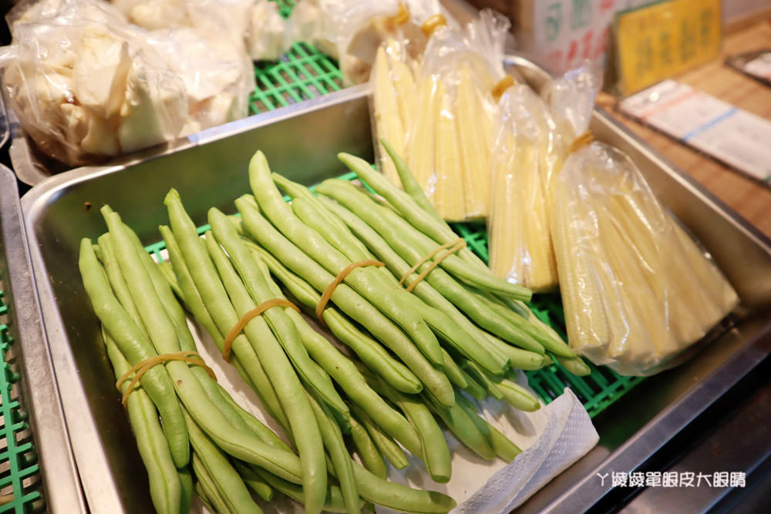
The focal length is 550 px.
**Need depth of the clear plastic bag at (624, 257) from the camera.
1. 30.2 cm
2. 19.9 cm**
1

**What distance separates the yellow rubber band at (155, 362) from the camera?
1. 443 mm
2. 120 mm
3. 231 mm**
3

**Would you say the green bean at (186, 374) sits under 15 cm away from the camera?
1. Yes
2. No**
2

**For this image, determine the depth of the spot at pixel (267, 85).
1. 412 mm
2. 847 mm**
1

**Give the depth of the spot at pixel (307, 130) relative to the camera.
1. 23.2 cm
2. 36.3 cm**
2

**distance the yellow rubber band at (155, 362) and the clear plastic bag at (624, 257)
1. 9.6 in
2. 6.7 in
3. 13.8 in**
1

